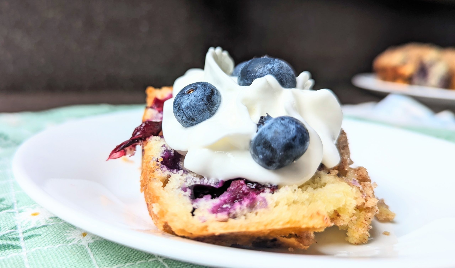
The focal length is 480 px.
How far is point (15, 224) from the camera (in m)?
0.134
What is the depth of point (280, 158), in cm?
12.4
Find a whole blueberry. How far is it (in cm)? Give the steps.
Location: (279, 141)
Edges: (251, 156), (305, 127)
Size in the image = √((305 − 251)² + (156 − 127)²) = 61 px
True size ≈ 1.6 cm
Depth = focal length × true size / size in the image = 480 × 1.6 / 61 = 12.6 cm
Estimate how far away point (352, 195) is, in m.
0.133
